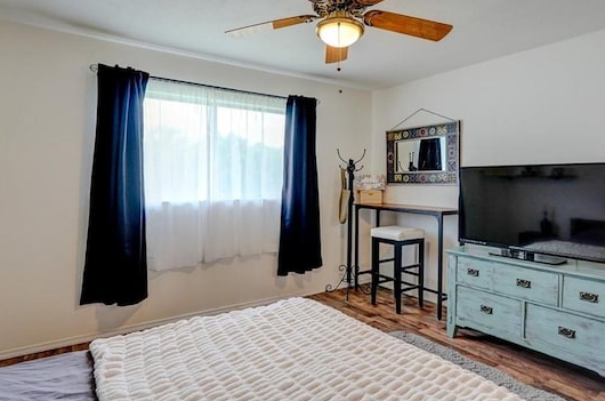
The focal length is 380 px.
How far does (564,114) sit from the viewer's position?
295cm

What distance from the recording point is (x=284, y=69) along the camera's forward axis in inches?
156

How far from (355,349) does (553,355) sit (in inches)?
70.2

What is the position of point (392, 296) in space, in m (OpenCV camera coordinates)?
(1.03, 1.10, 4.32)

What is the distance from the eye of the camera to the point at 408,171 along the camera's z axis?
4.35 metres

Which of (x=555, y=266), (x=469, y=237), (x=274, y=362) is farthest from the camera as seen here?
(x=469, y=237)

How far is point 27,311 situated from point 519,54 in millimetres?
4453

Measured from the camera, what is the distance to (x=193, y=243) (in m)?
3.58

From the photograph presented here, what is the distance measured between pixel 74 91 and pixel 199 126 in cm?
96

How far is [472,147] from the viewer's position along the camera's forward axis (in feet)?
12.1

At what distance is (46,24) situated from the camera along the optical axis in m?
2.92

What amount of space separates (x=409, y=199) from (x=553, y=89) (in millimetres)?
1815

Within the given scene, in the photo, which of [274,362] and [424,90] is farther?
[424,90]

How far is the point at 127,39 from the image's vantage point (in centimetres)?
320

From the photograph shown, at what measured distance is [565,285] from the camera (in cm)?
243

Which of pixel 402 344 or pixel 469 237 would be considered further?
pixel 469 237

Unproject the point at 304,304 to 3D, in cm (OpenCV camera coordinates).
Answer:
(1, 59, 217)

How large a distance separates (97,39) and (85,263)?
69.9 inches

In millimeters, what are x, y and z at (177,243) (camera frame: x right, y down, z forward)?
(-1115, 390, 3516)

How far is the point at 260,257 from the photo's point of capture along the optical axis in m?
4.03

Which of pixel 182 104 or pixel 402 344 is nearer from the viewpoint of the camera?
pixel 402 344

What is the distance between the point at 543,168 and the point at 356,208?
6.91 feet

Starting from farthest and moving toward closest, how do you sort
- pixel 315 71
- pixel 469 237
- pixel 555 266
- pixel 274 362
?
pixel 315 71
pixel 469 237
pixel 555 266
pixel 274 362
